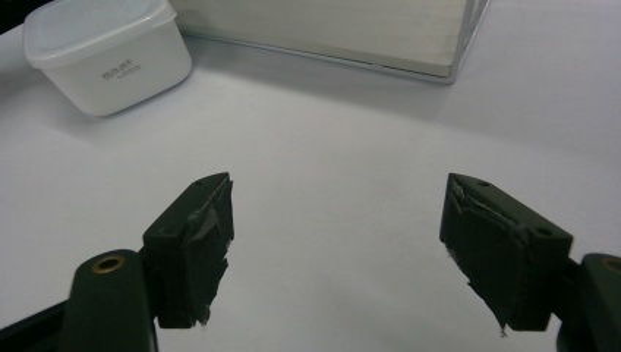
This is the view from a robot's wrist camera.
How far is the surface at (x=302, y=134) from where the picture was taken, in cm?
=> 23.3 cm.
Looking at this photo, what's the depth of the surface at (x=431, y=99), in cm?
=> 23.3 cm.
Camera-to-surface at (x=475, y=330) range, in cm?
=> 14.1 cm.
